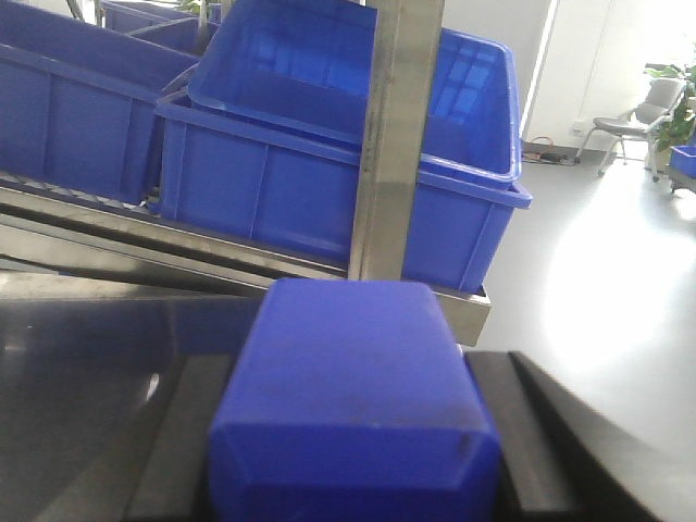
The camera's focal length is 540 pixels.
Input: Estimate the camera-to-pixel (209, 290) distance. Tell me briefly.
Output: Pixel (209, 290) sits about 66.2 centimeters away.
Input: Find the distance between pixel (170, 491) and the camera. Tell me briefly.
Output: Its depth is about 7.3 centimeters.
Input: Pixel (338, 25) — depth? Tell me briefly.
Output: Roughly 84.6 centimeters.
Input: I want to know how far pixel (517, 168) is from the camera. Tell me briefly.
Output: 64.4 centimeters.
